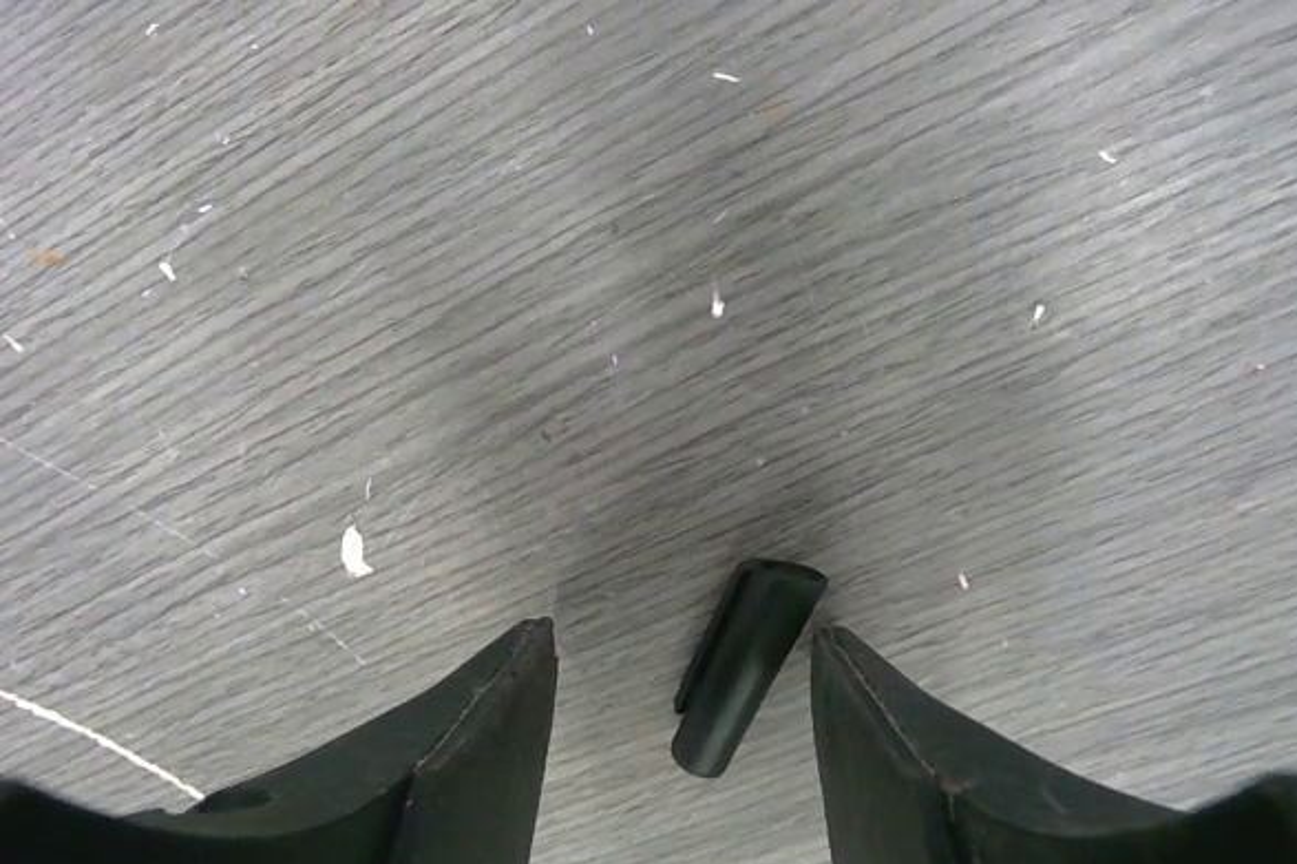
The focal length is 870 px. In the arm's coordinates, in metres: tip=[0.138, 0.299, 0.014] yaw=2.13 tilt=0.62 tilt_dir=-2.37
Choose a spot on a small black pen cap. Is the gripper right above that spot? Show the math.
Small black pen cap: pixel (767, 602)
Spot straight below the gripper: (688, 632)
Error right in the picture ≈ 0.014 m
Error up in the picture ≈ 0.010 m
Picture right, in the arm's axes = (cos(yaw), sin(yaw)) = (cos(2.13), sin(2.13)) = (-0.531, 0.848)
Picture up, in the arm's axes = (-sin(yaw), cos(yaw)) = (-0.848, -0.531)
Move = error right * picture right + error up * picture up = 0.014 * (-0.531, 0.848) + 0.010 * (-0.848, -0.531) = (-0.016, 0.007) m
Target = tip + move = (0.138, 0.299) + (-0.016, 0.007) = (0.122, 0.306) m
Distance to move = sqrt((-0.016)^2 + 0.007^2) = 0.017 m
Lined up (within 0.02 m)? 0.017 < 0.02, so yes
